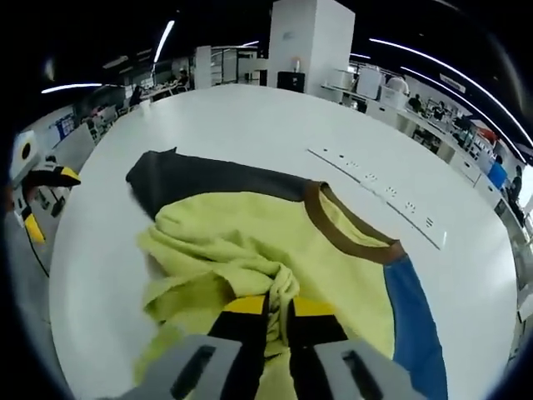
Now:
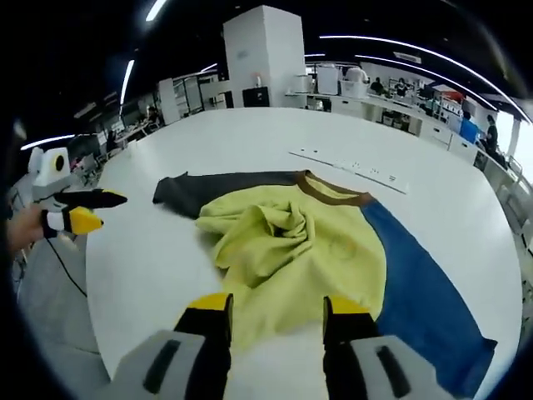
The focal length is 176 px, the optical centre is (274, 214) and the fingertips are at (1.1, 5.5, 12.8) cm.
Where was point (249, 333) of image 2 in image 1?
out of view
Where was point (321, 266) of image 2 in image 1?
[285, 383]
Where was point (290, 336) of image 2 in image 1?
out of view
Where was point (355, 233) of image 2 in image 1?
[362, 317]
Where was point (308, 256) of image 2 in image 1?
[273, 368]
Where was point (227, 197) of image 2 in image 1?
[200, 202]
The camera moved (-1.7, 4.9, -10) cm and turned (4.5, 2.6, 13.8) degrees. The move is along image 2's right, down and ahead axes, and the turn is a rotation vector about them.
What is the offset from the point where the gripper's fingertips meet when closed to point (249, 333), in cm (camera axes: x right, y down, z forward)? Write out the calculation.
Same point in image 1: out of view, so can't triangulate
Estimated depth: about 14.0 cm
Right of the camera: about -2.4 cm
Down from the camera: about 11.5 cm
From the fingertips = (right, down, depth) - fingertips = (-2.4, 11.5, 14.0) - (1.1, 5.5, 12.8) = (-3.5, 6.0, 1.2) cm
Between the fingers? no
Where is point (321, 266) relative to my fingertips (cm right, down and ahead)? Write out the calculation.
Same point in image 1: (285, 383)
Lens distortion: too large to triangulate
Estimated depth: about 15.5 cm
Right of the camera: about 4.3 cm
Down from the camera: about 4.9 cm
From the fingertips = (right, down, depth) - fingertips = (4.3, 4.9, 15.5) - (1.1, 5.5, 12.8) = (3.2, -0.6, 2.7) cm
Between the fingers? no
